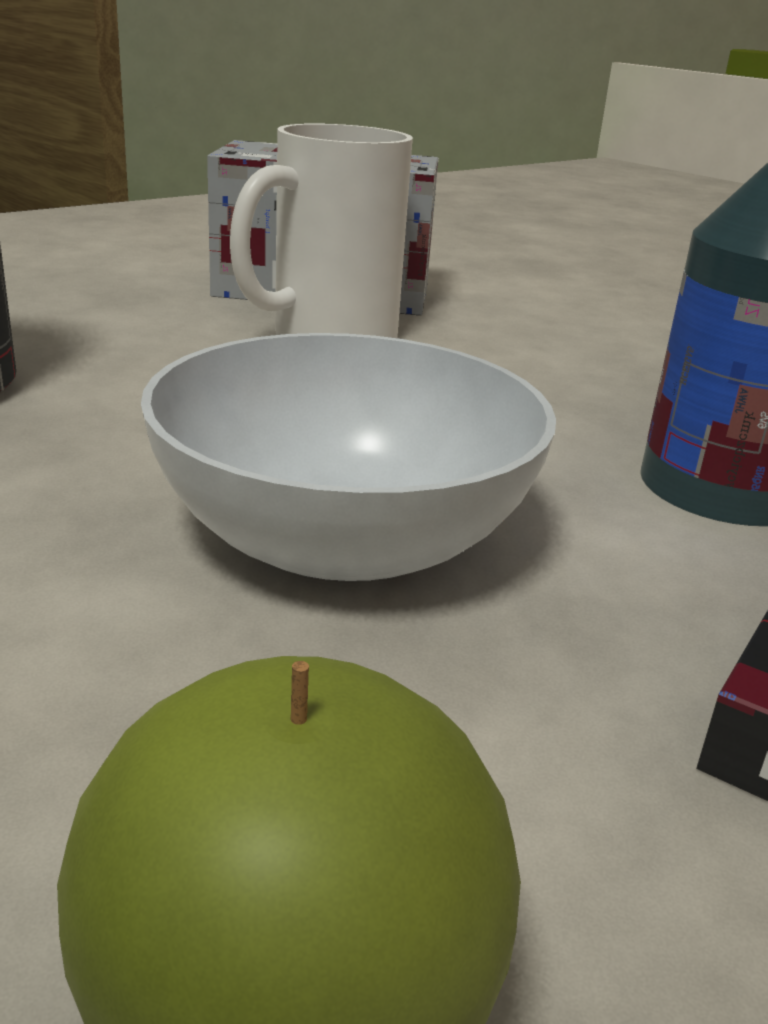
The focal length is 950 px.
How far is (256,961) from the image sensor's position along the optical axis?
0.12 m

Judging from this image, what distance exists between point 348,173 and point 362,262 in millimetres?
44

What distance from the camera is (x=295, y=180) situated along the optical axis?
46.8 centimetres

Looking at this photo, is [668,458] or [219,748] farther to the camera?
[668,458]

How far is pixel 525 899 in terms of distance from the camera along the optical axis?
0.20 meters

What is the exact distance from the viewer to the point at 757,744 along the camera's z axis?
22.9cm

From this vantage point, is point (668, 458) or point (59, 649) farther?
point (668, 458)

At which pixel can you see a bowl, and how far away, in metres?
(346, 440), 0.371 metres

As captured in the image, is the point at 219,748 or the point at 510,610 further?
the point at 510,610

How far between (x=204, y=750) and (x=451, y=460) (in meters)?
0.23

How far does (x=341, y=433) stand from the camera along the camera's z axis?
1.219 ft

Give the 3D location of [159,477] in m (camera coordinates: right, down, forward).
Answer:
(-0.086, -0.013, 0.365)

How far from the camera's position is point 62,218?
29.00 inches

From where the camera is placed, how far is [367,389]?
1.225 ft

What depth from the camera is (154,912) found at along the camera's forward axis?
0.420 ft

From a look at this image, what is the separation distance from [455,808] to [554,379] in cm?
37.5

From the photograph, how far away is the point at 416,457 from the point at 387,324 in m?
0.17

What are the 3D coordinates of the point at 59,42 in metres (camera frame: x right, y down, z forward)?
(-0.469, -0.679, 1.369)
